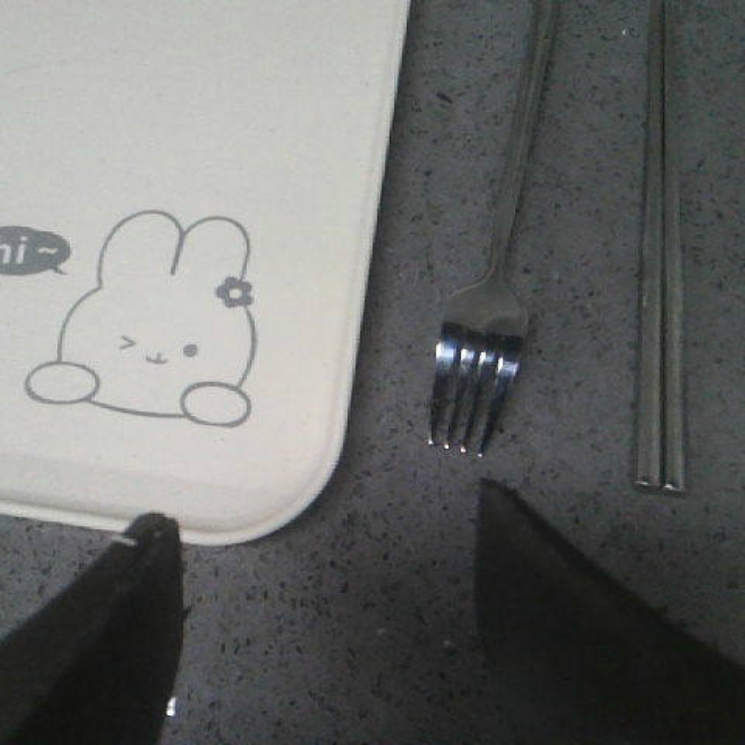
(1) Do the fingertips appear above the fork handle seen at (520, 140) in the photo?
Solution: No
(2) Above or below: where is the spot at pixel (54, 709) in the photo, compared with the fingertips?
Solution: Below
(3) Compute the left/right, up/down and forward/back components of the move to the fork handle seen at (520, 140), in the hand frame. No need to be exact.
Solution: Right 7 cm; up 5 cm; forward 17 cm
